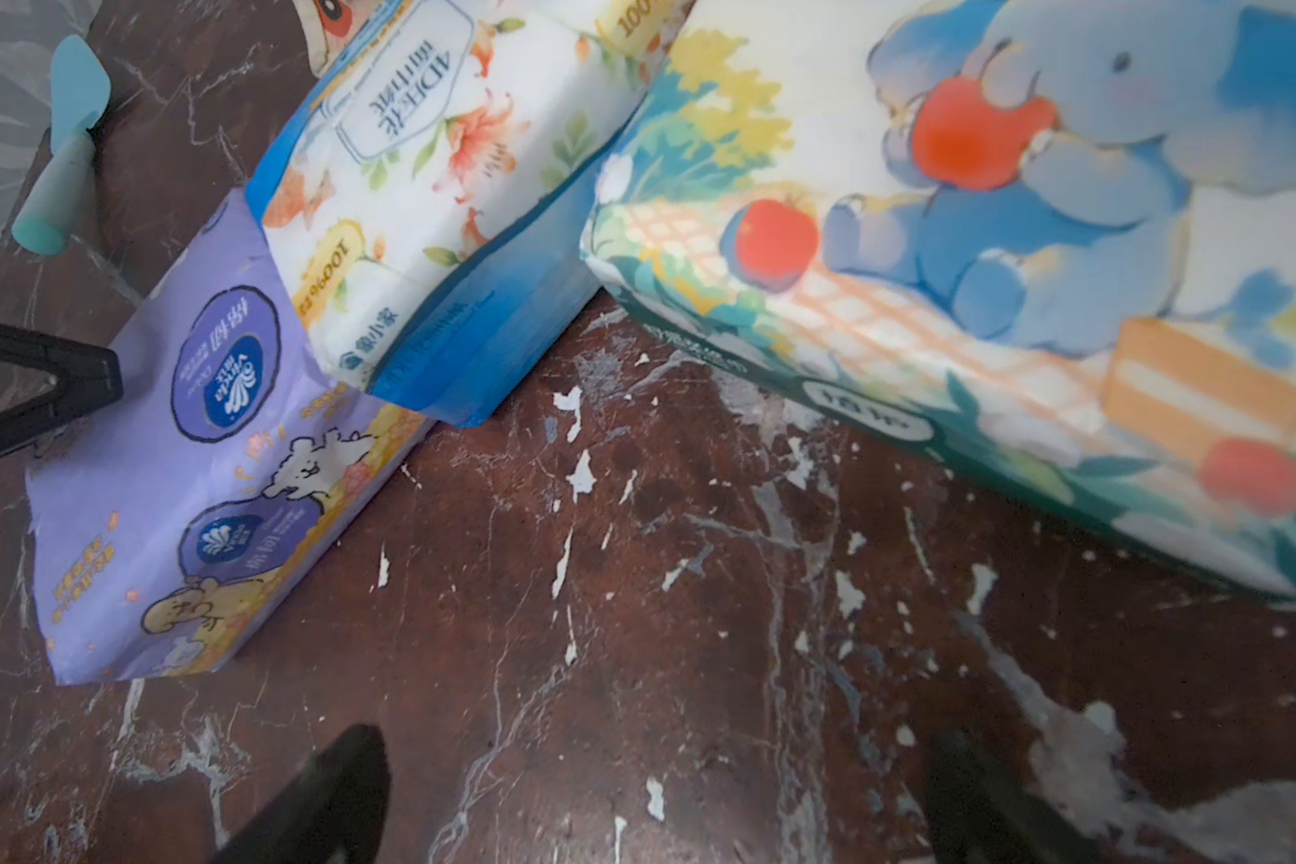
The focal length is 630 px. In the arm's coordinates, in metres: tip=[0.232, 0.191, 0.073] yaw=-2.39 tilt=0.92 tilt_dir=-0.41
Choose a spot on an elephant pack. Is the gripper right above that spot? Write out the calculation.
Elephant pack: at (1083, 220)
Spot straight below the gripper: (778, 716)
Gap right in the picture: about 0.068 m
Gap up in the picture: about 0.069 m
Picture right, in the arm's axes = (cos(yaw), sin(yaw)) = (cos(-2.39), sin(-2.39)) = (-0.731, -0.683)
Picture up, in the arm's axes = (-sin(yaw), cos(yaw)) = (0.683, -0.731)
Move = gap right * picture right + gap up * picture up = 0.068 * (-0.731, -0.683) + 0.069 * (0.683, -0.731) = (-0.003, -0.097) m
Goal = tip + move = (0.232, 0.191) + (-0.003, -0.097) = (0.229, 0.094) m
Distance to move = sqrt((-0.003)^2 + (-0.097)^2) = 0.097 m
Lined up (within 0.02 m)? 0.097 >= 0.02, so no
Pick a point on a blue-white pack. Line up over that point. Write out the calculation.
Blue-white pack: at (473, 152)
Spot straight below the gripper: (778, 716)
Gap right in the picture: about -0.045 m
Gap up in the picture: about 0.116 m
Picture right, in the arm's axes = (cos(yaw), sin(yaw)) = (cos(-2.39), sin(-2.39)) = (-0.731, -0.683)
Picture up, in the arm's axes = (-sin(yaw), cos(yaw)) = (0.683, -0.731)
Move = gap right * picture right + gap up * picture up = -0.045 * (-0.731, -0.683) + 0.116 * (0.683, -0.731) = (0.112, -0.054) m
Goal = tip + move = (0.232, 0.191) + (0.112, -0.054) = (0.344, 0.137) m
Distance to move = sqrt(0.112^2 + (-0.054)^2) = 0.124 m
Lined up to begin with (within 0.02 m)? 0.124 >= 0.02, so no
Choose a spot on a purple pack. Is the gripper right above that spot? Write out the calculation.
Purple pack: at (191, 490)
Spot straight below the gripper: (778, 716)
Gap right in the picture: about -0.153 m
Gap up in the picture: about 0.053 m
Picture right, in the arm's axes = (cos(yaw), sin(yaw)) = (cos(-2.39), sin(-2.39)) = (-0.731, -0.683)
Picture up, in the arm's axes = (-sin(yaw), cos(yaw)) = (0.683, -0.731)
Move = gap right * picture right + gap up * picture up = -0.153 * (-0.731, -0.683) + 0.053 * (0.683, -0.731) = (0.148, 0.066) m
Goal = tip + move = (0.232, 0.191) + (0.148, 0.066) = (0.380, 0.257) m
Distance to move = sqrt(0.148^2 + 0.066^2) = 0.162 m
Lined up (within 0.02 m)? 0.162 >= 0.02, so no
